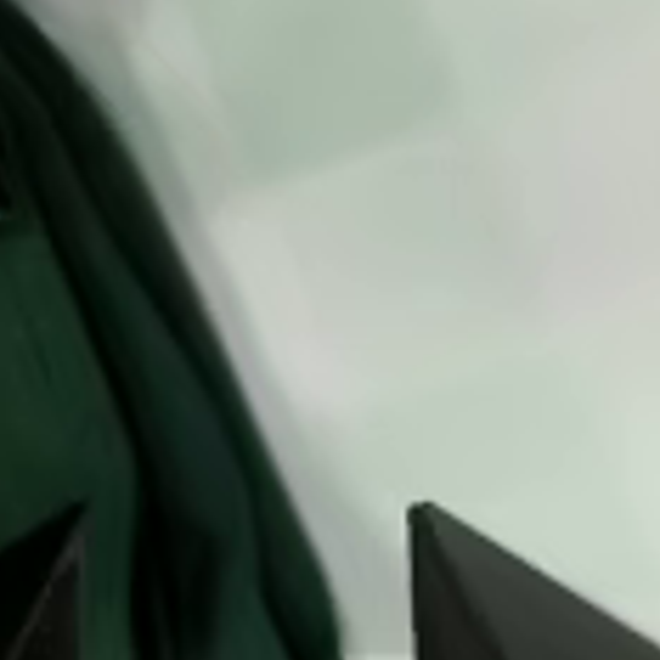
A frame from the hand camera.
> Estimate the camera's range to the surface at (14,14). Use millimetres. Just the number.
237
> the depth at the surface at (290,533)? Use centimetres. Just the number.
24.7
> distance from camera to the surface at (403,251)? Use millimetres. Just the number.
215
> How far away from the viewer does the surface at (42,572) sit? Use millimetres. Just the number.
163
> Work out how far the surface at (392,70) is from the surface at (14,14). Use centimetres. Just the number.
7.8
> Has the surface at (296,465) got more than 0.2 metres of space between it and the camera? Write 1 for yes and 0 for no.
1
